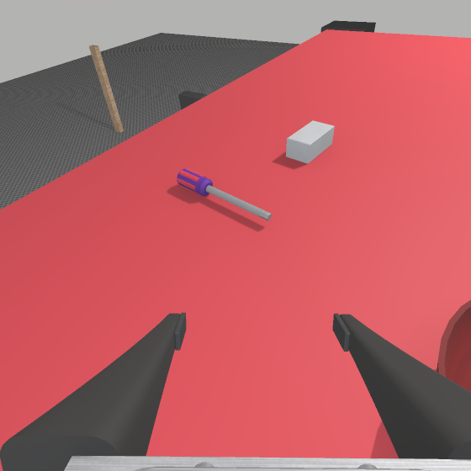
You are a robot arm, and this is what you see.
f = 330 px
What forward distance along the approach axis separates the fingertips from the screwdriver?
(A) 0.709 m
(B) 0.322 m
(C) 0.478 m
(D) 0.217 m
(D)

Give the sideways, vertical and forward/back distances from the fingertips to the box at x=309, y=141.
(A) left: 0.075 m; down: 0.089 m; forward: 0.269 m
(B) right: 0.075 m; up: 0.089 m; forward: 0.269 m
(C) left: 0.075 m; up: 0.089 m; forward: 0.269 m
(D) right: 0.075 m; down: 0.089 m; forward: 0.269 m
(B)

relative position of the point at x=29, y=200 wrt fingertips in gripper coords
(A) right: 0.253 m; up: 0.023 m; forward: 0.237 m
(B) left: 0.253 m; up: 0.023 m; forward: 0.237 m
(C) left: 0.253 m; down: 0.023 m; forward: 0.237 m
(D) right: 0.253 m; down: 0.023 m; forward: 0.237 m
(B)

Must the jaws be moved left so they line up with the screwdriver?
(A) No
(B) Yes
(B)

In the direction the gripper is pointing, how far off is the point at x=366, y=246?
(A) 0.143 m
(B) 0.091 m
(A)

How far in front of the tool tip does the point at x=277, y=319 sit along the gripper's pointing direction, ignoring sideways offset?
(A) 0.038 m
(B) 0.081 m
(B)

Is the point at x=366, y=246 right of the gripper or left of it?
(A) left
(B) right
(B)

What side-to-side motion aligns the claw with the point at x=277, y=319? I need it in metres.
right: 0.019 m

